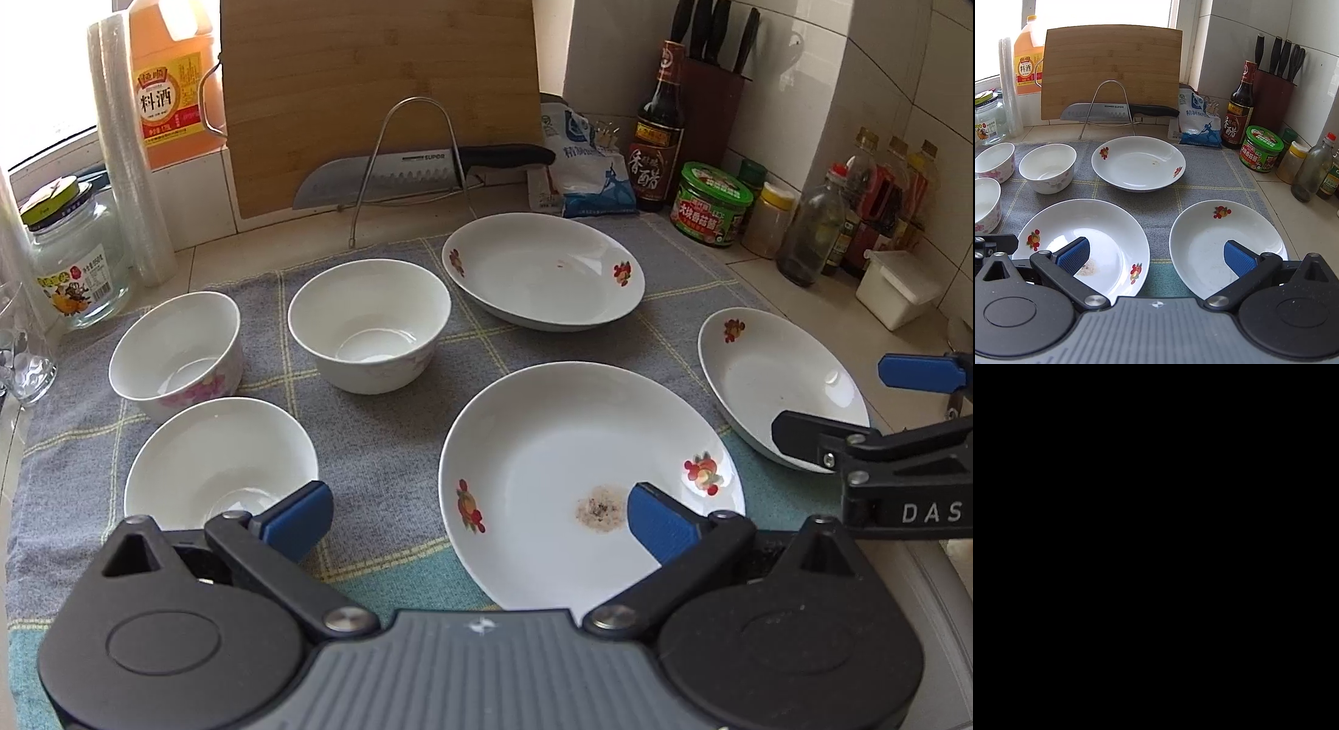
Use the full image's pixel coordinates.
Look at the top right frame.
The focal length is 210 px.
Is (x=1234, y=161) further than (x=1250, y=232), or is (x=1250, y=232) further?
(x=1234, y=161)

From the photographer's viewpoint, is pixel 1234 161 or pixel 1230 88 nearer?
pixel 1234 161

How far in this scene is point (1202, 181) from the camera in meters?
0.42

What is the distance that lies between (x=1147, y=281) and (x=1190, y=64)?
63.3 centimetres

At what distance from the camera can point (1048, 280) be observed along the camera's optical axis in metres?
0.07

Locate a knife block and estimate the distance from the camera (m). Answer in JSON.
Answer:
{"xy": [1274, 95], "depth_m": 0.459}

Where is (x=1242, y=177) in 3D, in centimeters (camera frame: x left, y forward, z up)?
(-19.5, 44.9, 1.3)

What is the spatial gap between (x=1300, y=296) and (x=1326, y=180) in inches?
20.98

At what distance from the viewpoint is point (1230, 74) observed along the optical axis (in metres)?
0.53

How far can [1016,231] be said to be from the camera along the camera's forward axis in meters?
0.27

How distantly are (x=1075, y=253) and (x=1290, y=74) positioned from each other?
1.955 ft

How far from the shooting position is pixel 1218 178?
1.430 ft

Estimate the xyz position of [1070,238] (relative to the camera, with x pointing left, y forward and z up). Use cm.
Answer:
(12.5, 27.5, -8.1)

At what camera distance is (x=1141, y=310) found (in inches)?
1.97

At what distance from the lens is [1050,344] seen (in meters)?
0.03

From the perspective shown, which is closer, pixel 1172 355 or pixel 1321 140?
pixel 1172 355

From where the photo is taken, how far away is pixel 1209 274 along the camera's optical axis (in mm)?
257

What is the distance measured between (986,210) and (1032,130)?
338 mm
